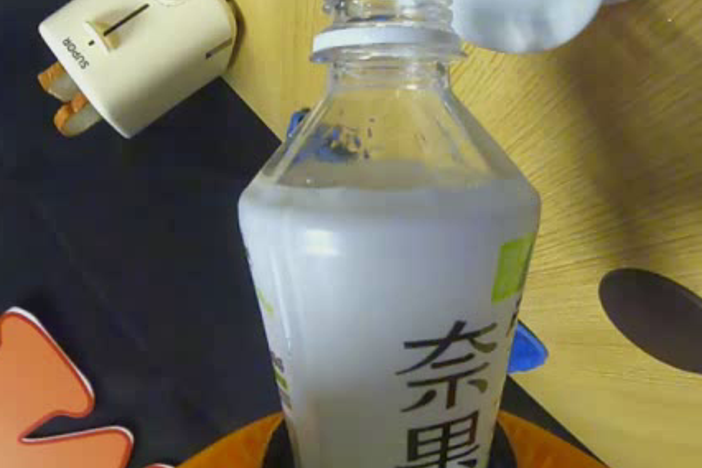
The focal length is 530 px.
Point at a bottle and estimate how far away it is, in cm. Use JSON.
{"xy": [386, 308], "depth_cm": 8.2}
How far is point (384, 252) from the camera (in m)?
0.079
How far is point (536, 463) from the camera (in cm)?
10.5
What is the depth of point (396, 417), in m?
0.088
